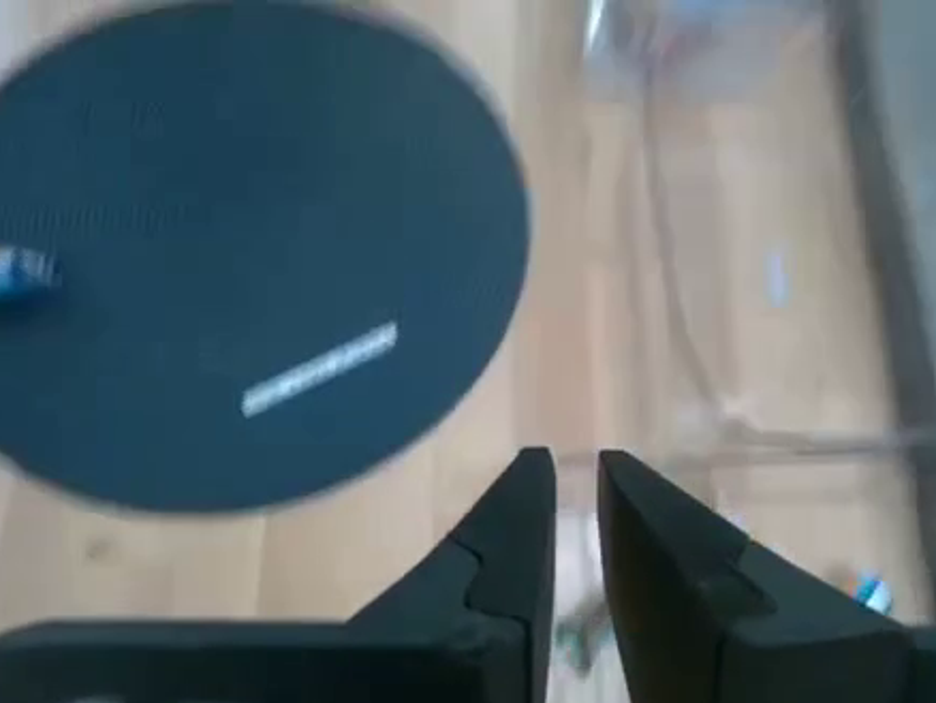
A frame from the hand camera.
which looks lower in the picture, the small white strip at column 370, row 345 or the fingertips the fingertips
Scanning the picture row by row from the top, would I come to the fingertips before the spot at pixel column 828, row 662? yes
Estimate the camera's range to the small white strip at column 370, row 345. 42.1 centimeters
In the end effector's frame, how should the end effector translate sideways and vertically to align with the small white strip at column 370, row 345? left 9.3 centimeters, down 7.0 centimeters
